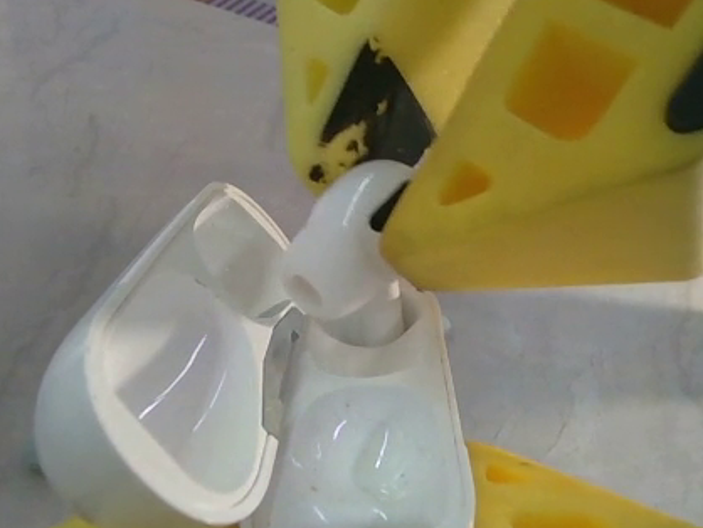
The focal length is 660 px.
The estimated depth of pixel 322,451 from the camera is 7 cm.
Between pixel 634,322 and pixel 52,501, the nearer to the camera turns out to be pixel 52,501.
Pixel 327,170 and pixel 52,501 are 23 cm apart.
Straight-line distance, pixel 322,451 to pixel 634,322: 38 cm.
From the viewpoint of this photo, pixel 414,113 is 9 cm away.
